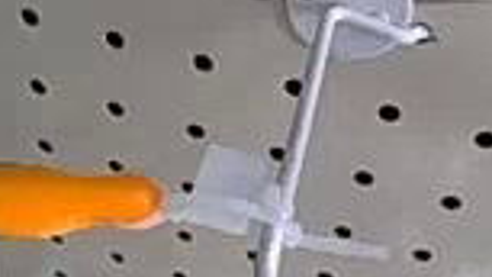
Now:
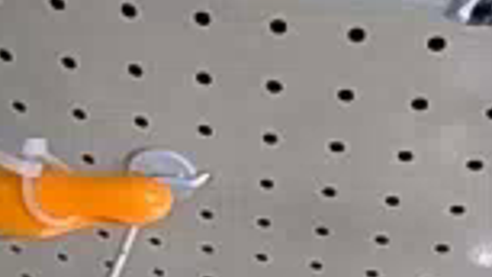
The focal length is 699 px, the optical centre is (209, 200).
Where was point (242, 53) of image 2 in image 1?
[375, 267]
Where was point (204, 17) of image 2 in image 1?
[343, 228]
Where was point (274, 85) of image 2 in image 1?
out of view
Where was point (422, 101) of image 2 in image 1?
out of view
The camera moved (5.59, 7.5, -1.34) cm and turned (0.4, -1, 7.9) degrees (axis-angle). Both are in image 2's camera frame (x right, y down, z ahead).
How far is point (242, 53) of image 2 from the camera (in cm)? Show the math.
Match in image 1: (375, 267)
Lens distortion: small
Without the rotation = (375, 267) rotated by (-0.4, 1, -7.9) degrees = (396, 248)
Shift in y = 248 − 53 = 195 px
Pixels from centre = 248 − 200 = 48 px
Depth = (focal length × move down − pixels from centre × move ahead) / shift = (699 × 7.5 − 48 × (-1.34)) / 195 = (5242.5 − (-64.32)) / 195 = 5306.82 / 195 = 27.2 cm
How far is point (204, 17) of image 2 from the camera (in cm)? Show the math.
Match in image 1: (343, 228)
Lens distortion: small
Without the rotation = (343, 228) rotated by (-0.4, 1, -7.9) degrees = (359, 213)
Shift in y = 213 − 17 = 196 px
Pixels from centre = 213 − 200 = 13 px
Depth = (focal length × move down − pixels from centre × move ahead) / shift = (699 × 7.5 − 13 × (-1.34)) / 196 = (5242.5 − (-17.42)) / 196 = 5259.92 / 196 = 26.8 cm
